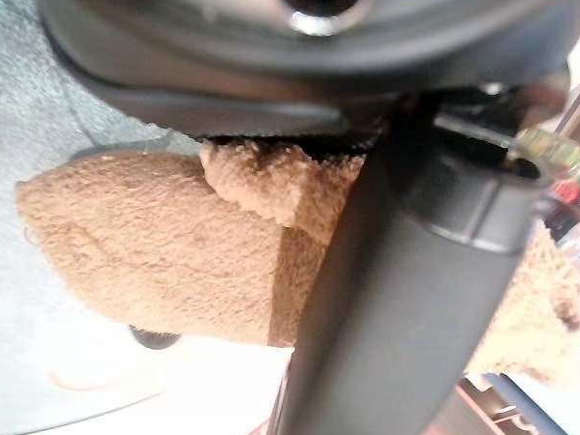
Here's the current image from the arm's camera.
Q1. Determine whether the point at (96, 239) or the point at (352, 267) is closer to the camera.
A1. the point at (352, 267)

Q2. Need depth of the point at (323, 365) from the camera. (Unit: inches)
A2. approx. 2.6 inches

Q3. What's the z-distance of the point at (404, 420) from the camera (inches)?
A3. approx. 2.5 inches

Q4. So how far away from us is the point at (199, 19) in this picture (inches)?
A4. approx. 1.8 inches

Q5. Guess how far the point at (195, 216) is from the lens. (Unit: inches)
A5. approx. 3.6 inches

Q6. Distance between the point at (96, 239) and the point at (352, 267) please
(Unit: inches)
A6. approx. 3.4 inches

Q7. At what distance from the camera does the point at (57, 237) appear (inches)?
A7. approx. 4.0 inches

